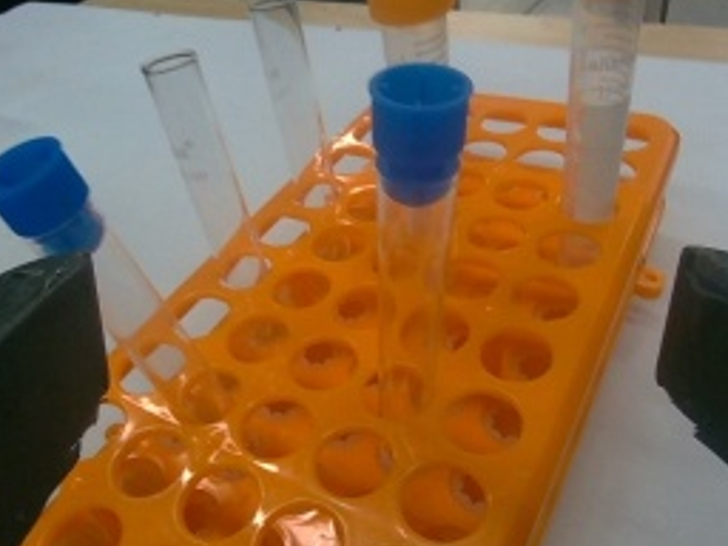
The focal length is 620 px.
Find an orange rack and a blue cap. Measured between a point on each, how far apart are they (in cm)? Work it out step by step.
Orange rack: at (319, 507), depth ~ 13.5 cm
Blue cap: at (419, 89), depth ~ 10.4 cm
Difference across the image ~ 8.3 cm
Depth difference = 13.5 - 10.4 = 3.1 cm
Distance = sqrt(difference across the image**2 + depth difference**2) = sqrt(8.3**2 + 3.1**2) = 8.9 cm
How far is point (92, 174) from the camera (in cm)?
36.2
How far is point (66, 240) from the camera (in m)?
0.112
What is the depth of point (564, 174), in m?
0.187
